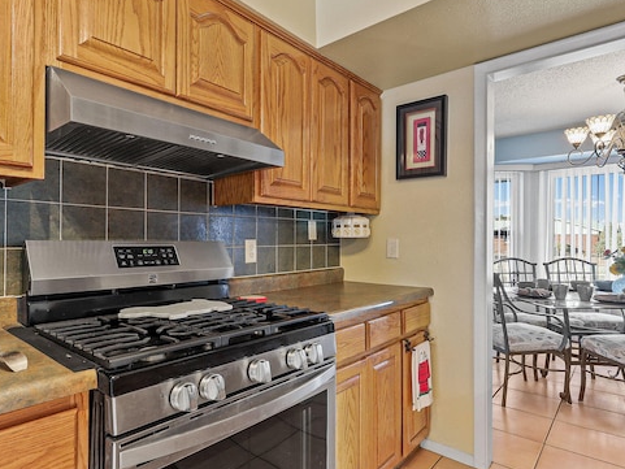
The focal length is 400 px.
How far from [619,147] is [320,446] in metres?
3.30

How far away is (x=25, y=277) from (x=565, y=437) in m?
2.92

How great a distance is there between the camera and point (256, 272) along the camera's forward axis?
2.06 metres

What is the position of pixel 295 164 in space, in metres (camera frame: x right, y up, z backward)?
(-0.08, 0.33, -1.86)

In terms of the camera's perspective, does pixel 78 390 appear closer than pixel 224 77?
Yes

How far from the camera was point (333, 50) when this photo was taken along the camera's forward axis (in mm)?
1963

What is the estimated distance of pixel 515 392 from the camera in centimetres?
313

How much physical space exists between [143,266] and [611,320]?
3.92 meters

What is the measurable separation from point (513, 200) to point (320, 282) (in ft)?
12.4

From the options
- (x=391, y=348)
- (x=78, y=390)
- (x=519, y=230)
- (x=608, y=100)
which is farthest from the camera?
(x=519, y=230)

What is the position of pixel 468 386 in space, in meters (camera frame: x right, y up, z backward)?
(0.82, -0.80, -2.14)

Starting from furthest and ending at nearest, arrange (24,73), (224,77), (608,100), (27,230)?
1. (608,100)
2. (224,77)
3. (27,230)
4. (24,73)

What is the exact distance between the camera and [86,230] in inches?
55.4

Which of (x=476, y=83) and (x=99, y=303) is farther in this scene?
(x=476, y=83)

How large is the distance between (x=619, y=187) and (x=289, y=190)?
4.61 meters

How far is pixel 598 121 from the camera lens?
3.17 metres

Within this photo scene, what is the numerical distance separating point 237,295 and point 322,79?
1.17 meters

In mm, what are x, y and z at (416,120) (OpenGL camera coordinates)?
(594, 658, -2336)

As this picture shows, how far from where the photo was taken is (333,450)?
58.1 inches

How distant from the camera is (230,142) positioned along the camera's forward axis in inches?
55.3

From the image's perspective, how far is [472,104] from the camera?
2.14 m

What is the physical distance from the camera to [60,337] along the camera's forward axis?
1047 millimetres

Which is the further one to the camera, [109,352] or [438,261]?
[438,261]
